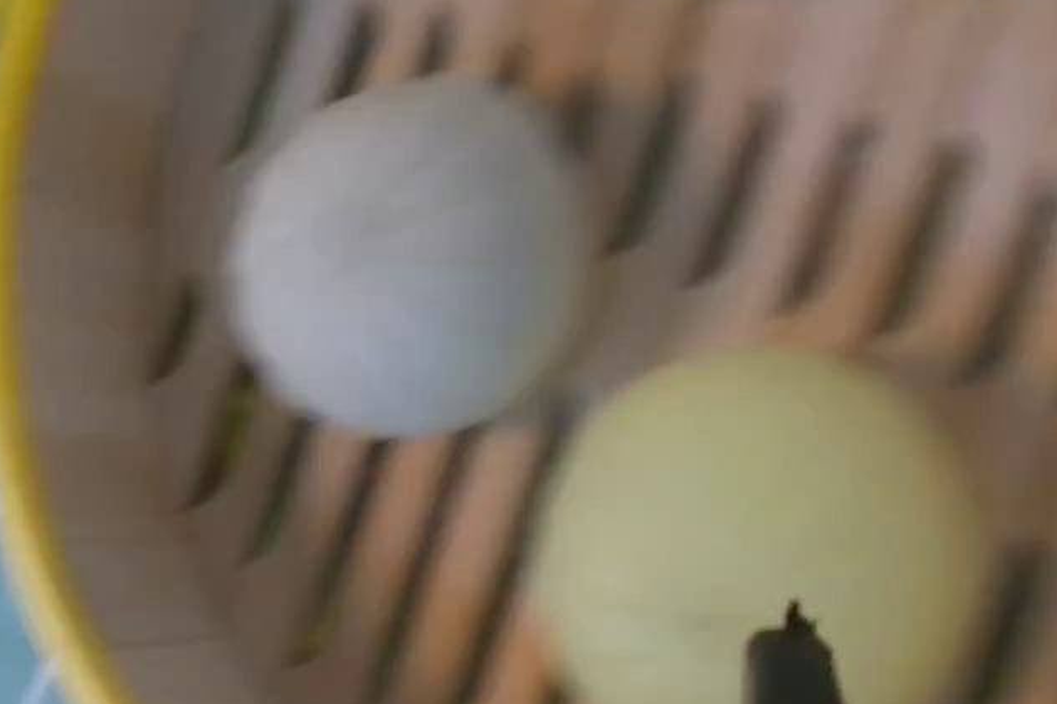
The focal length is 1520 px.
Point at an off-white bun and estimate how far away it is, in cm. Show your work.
Location: (409, 229)
Opposite edges: (231, 281), (587, 239)
Size in pixels = √((587 - 231)² + (281 - 239)²) = 358 px
True size ≈ 4.9 cm
Distance = focal length × true size / size in pixels = 1520 × 4.9 / 358 = 20.8 cm
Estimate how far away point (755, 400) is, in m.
0.188
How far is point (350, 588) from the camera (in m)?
0.238
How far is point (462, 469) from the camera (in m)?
0.235
